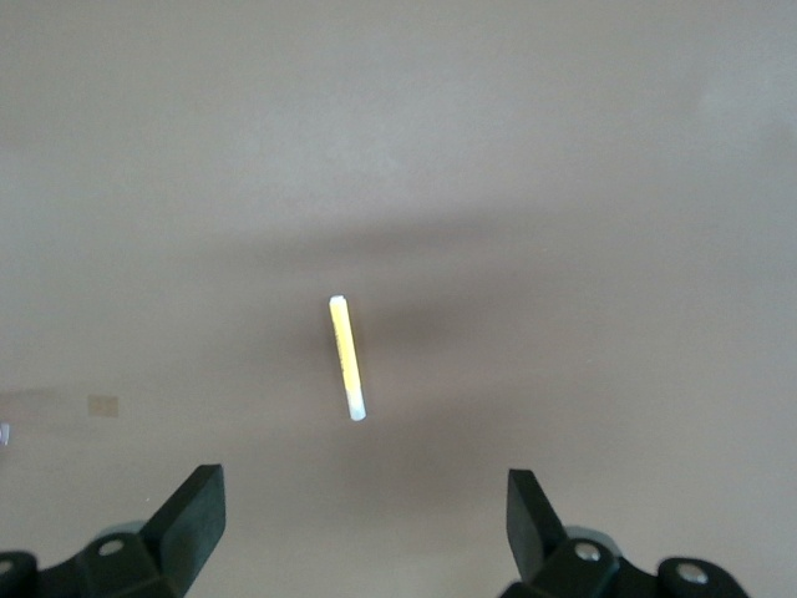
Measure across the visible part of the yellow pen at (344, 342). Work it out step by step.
Physical size ≈ 13.6 cm
Edges: (336, 295), (359, 420)
Size in pixels = √((359 − 336)² + (420 − 295)²) = 127 px
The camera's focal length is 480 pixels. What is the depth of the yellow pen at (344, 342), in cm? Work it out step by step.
Depth = focal length × physical size / size in pixels = 480 × 13.6 / 127 = 51.4 cm
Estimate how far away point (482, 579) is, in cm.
57.4
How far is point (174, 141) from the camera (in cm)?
44.1
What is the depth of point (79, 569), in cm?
10.1
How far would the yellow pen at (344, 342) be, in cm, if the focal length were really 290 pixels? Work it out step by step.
Depth = focal length × physical size / size in pixels = 290 × 13.6 / 127 = 31.1 cm
